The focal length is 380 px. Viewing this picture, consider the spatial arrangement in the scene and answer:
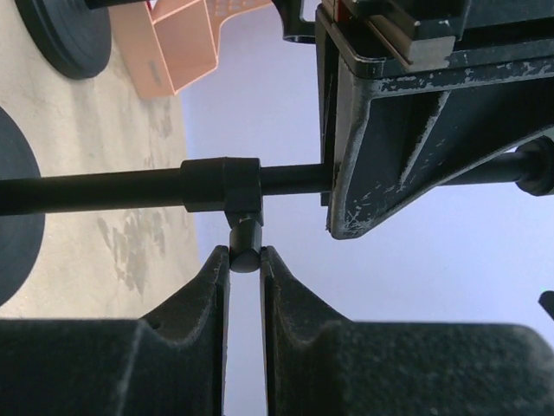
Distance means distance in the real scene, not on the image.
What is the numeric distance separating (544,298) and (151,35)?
530mm

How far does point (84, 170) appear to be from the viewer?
11.40 inches

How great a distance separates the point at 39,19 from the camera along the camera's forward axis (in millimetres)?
230

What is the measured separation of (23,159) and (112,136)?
166mm

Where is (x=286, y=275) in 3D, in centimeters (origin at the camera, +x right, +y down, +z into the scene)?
(0.3, 2.0, 11.0)

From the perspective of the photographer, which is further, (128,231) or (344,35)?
(128,231)

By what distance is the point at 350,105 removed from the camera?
10.5 centimetres

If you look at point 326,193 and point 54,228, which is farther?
point 54,228

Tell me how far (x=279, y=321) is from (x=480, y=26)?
7.7cm

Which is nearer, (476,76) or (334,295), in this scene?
(476,76)

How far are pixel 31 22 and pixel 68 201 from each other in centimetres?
16.2

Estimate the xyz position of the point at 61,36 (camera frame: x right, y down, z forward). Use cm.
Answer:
(-14.7, -11.7, 24.5)

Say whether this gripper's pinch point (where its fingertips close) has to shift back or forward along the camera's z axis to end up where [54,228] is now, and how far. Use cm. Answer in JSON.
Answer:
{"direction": "forward", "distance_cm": 9.6}

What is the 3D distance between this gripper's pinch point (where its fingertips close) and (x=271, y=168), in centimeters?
3.5

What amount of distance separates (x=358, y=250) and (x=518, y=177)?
0.55 m

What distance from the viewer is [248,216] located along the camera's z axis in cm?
14.8

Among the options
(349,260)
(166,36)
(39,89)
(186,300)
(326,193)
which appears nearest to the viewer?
(186,300)

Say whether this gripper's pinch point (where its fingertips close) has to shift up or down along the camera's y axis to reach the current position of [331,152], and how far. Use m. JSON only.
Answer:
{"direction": "up", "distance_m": 0.039}

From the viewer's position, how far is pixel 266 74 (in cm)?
66.1

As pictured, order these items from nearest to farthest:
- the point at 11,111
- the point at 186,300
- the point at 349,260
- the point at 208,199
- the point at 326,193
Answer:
the point at 186,300 < the point at 208,199 < the point at 326,193 < the point at 11,111 < the point at 349,260

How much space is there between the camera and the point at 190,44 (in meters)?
0.44

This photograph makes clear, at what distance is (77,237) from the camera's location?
27.1 cm

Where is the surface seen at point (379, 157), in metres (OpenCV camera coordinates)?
(0.034, -0.017, 0.131)

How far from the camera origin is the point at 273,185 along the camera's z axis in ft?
0.50

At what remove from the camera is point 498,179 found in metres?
0.16

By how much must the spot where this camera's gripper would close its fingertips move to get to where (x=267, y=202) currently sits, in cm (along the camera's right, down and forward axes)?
(-0.6, -2.7, 53.5)
